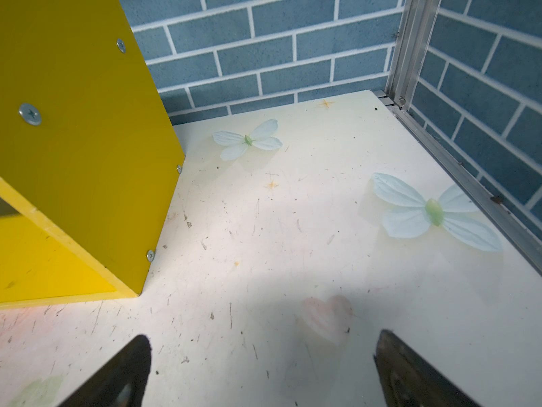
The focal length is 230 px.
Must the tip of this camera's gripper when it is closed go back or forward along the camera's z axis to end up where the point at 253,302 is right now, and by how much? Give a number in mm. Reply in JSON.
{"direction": "forward", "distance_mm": 88}

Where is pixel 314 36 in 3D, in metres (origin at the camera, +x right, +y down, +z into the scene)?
(0.067, -0.245, 0.375)

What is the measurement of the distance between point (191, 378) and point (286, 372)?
0.07 meters

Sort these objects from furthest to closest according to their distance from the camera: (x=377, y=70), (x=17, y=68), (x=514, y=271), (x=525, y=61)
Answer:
1. (x=377, y=70)
2. (x=525, y=61)
3. (x=514, y=271)
4. (x=17, y=68)

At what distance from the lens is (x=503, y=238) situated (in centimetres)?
20.4

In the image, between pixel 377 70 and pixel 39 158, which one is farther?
pixel 377 70

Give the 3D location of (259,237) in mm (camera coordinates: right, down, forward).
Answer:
(-12, 32, 225)

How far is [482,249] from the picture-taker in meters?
0.20

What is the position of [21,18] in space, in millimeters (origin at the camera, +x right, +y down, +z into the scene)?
(-142, -98, 124)

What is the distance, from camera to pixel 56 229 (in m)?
0.13

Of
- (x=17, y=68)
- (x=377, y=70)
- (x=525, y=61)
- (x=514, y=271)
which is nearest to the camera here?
(x=17, y=68)

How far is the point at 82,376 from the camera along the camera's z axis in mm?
154

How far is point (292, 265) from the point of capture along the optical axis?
20.1 cm

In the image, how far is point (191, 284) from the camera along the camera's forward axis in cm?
19.6

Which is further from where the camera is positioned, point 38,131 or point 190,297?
point 190,297

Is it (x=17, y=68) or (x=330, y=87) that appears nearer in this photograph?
(x=17, y=68)

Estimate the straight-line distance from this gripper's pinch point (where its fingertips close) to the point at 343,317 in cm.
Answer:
9.7

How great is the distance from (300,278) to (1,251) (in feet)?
1.06

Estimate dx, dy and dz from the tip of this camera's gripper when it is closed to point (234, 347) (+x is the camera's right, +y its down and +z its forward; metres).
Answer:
(-0.021, 0.043, 0.066)

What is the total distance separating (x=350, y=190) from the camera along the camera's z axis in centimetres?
25.8

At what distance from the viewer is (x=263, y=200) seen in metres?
0.26

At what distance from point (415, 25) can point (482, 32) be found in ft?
0.35

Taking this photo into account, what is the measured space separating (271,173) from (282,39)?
0.22 metres

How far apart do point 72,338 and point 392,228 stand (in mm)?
289

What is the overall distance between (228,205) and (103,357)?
16.4 centimetres

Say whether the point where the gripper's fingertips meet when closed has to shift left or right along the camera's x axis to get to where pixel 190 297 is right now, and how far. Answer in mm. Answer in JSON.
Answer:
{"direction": "left", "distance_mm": 63}

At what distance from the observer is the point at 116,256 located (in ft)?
0.56
